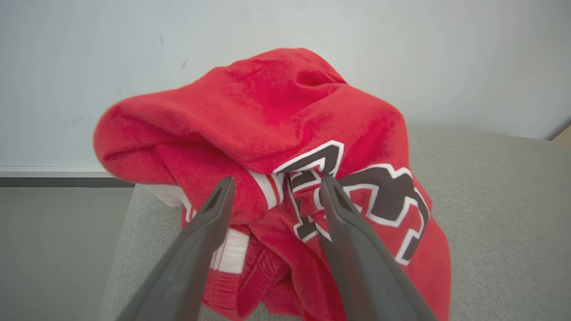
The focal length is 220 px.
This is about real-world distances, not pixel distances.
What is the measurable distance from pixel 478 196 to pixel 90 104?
24.88 inches

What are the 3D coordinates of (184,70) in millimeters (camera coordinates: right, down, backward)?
(-180, -192, -373)

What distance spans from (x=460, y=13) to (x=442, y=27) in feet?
0.109

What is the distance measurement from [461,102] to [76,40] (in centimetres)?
76.1

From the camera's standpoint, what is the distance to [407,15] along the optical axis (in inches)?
13.73

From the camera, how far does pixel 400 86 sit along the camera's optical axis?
1.467 ft

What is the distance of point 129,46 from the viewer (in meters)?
0.334

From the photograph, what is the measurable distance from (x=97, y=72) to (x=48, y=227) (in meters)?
0.359

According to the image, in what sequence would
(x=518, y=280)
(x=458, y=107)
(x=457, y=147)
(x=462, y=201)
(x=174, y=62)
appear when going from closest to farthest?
(x=518, y=280)
(x=462, y=201)
(x=457, y=147)
(x=174, y=62)
(x=458, y=107)

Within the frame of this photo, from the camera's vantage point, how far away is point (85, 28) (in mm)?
306

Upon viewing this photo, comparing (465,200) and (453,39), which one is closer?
(465,200)

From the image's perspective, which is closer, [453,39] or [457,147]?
[457,147]

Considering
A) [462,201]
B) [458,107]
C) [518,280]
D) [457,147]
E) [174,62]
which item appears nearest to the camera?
[518,280]

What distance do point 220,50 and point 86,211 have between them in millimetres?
473

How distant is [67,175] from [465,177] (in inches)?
30.77

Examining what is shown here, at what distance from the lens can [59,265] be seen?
1.330 feet

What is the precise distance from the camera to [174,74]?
37.6 centimetres

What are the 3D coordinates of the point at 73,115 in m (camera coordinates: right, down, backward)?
(-0.418, -0.127, -0.403)

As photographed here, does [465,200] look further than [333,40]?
No

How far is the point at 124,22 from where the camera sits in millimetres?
310

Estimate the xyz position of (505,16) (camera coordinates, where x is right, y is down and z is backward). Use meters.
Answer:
(0.396, -0.295, -0.358)

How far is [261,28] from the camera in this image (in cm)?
34.2

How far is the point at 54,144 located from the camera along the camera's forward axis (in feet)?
1.451
